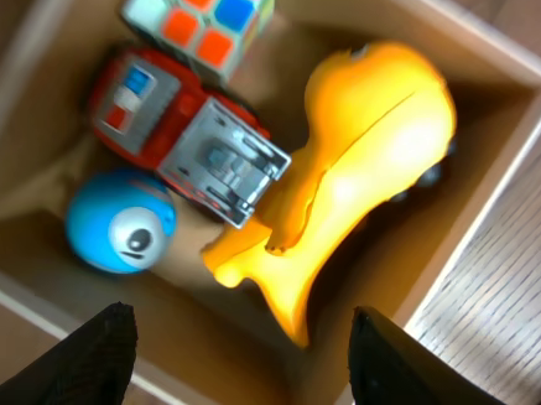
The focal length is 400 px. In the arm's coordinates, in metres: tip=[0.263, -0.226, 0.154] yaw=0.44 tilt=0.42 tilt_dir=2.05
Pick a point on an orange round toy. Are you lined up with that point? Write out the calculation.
Orange round toy: at (379, 109)
Spot straight below the gripper: (237, 244)
Error right in the picture ≈ 0.058 m
Error up in the picture ≈ 0.061 m
Picture right, in the arm's axes = (cos(yaw), sin(yaw)) = (cos(0.44), sin(0.44)) = (0.905, 0.426)
Picture up, in the arm's axes = (-sin(yaw), cos(yaw)) = (-0.426, 0.905)
Move = error right * picture right + error up * picture up = 0.058 * (0.905, 0.426) + 0.061 * (-0.426, 0.905) = (0.027, 0.080) m
Goal = tip + move = (0.263, -0.226) + (0.027, 0.080) = (0.290, -0.146) m
Distance to move = sqrt(0.027^2 + 0.080^2) = 0.084 m
Lined up (within 0.02 m)? 0.084 >= 0.02, so no
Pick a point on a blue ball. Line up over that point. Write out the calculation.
Blue ball: at (121, 211)
Spot straight below the gripper: (237, 244)
Error right in the picture ≈ -0.057 m
Error up in the picture ≈ 0.015 m
Picture right, in the arm's axes = (cos(yaw), sin(yaw)) = (cos(0.44), sin(0.44)) = (0.905, 0.426)
Picture up, in the arm's axes = (-sin(yaw), cos(yaw)) = (-0.426, 0.905)
Move = error right * picture right + error up * picture up = -0.057 * (0.905, 0.426) + 0.015 * (-0.426, 0.905) = (-0.058, -0.011) m
Goal = tip + move = (0.263, -0.226) + (-0.058, -0.011) = (0.205, -0.237) m
Distance to move = sqrt((-0.058)^2 + (-0.011)^2) = 0.059 m
Lined up before moving (within 0.02 m)? 0.059 >= 0.02, so no
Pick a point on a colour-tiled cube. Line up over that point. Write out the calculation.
Colour-tiled cube: at (198, 6)
Spot straight below the gripper: (237, 244)
Error right in the picture ≈ -0.020 m
Error up in the picture ≈ 0.113 m
Picture right, in the arm's axes = (cos(yaw), sin(yaw)) = (cos(0.44), sin(0.44)) = (0.905, 0.426)
Picture up, in the arm's axes = (-sin(yaw), cos(yaw)) = (-0.426, 0.905)
Move = error right * picture right + error up * picture up = -0.020 * (0.905, 0.426) + 0.113 * (-0.426, 0.905) = (-0.066, 0.094) m
Goal = tip + move = (0.263, -0.226) + (-0.066, 0.094) = (0.197, -0.132) m
Distance to move = sqrt((-0.066)^2 + 0.094^2) = 0.115 m
Lined up before moving (within 0.02 m)? 0.115 >= 0.02, so no
